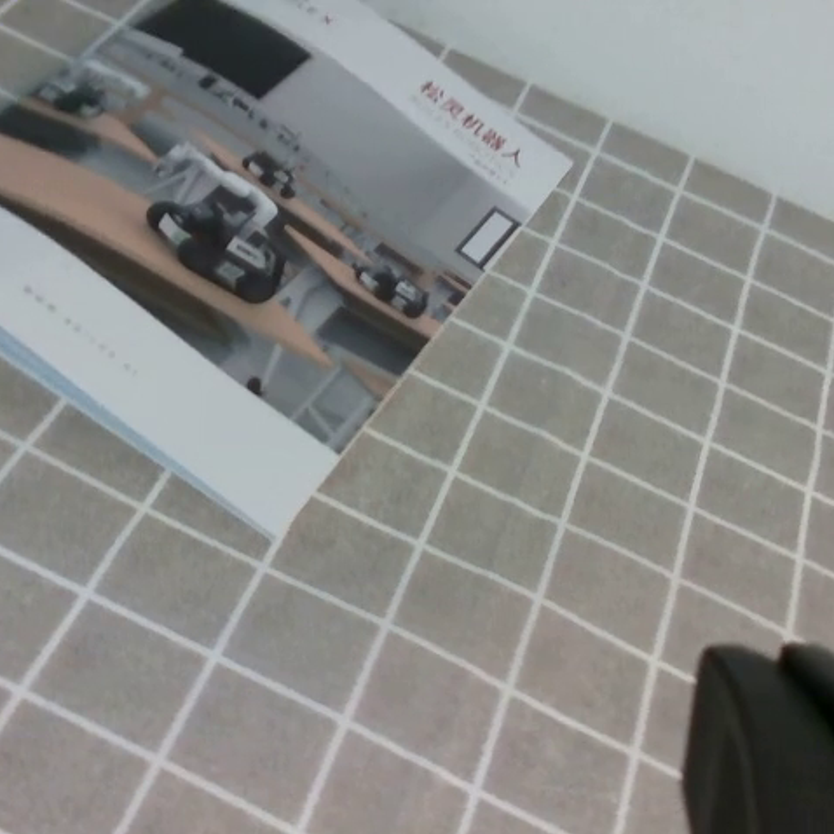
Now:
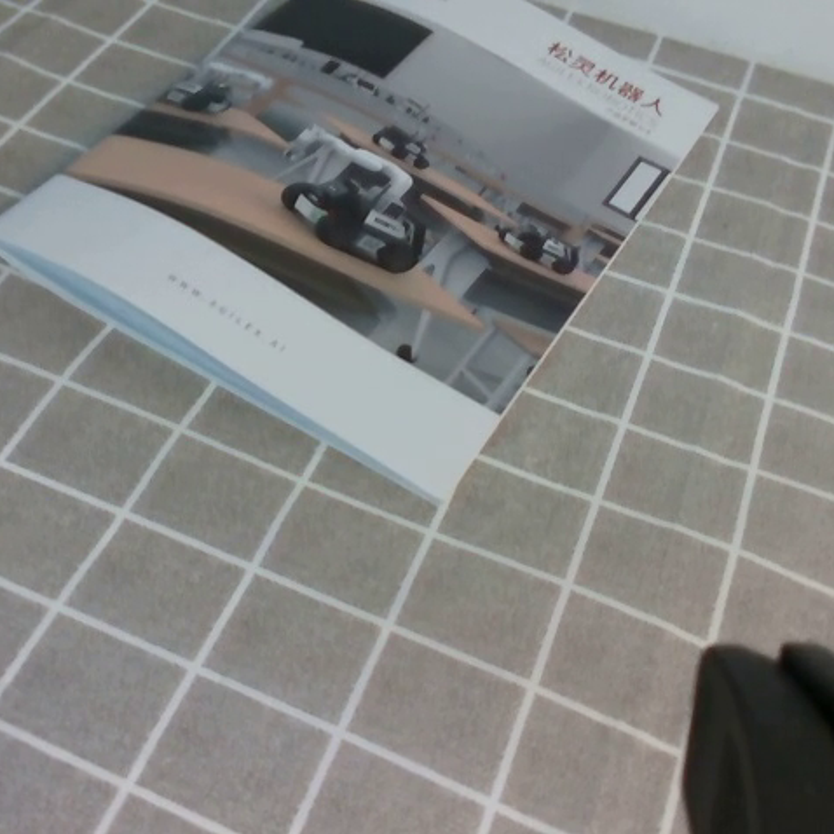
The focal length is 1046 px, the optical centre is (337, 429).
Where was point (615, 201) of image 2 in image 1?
[466, 249]
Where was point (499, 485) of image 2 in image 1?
[332, 524]
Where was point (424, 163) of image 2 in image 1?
[291, 193]
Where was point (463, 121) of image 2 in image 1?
[333, 152]
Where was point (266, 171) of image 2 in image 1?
[133, 186]
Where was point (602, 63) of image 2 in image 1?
[471, 107]
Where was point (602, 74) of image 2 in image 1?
[469, 118]
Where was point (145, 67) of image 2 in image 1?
[19, 56]
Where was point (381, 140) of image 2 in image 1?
[250, 165]
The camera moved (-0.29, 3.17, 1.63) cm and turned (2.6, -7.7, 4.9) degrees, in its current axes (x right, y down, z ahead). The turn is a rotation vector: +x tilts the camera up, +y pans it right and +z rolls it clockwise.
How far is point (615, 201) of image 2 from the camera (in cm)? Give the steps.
In image 1: (466, 249)
Lens distortion: small
With the camera's turn undone = (466, 249) rotated by (-2.6, 7.7, -4.9) degrees = (596, 277)
Shift in y = 277 − 201 = 76 px
Pixels from centre = 277 − 429 = -152 px
Depth = (focal length × move down − pixels from centre × move ahead) ÷ shift = (1046 × 3.17 − (-152) × 1.63) ÷ 76 = (3315.82 − (-247.76)) ÷ 76 = 3563.58 ÷ 76 = 46.9 cm
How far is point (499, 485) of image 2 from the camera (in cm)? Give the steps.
In image 1: (332, 524)
Lens distortion: small
With the camera's turn undone = (332, 524) rotated by (-2.6, 7.7, -4.9) degrees = (484, 567)
Shift in y = 567 − 485 = 82 px
Pixels from centre = 567 − 429 = 138 px
Depth = (focal length × move down − pixels from centre × move ahead) ÷ shift = (1046 × 3.17 − 138 × 1.63) ÷ 82 = (3315.82 − 224.94) ÷ 82 = 3090.88 ÷ 82 = 37.7 cm
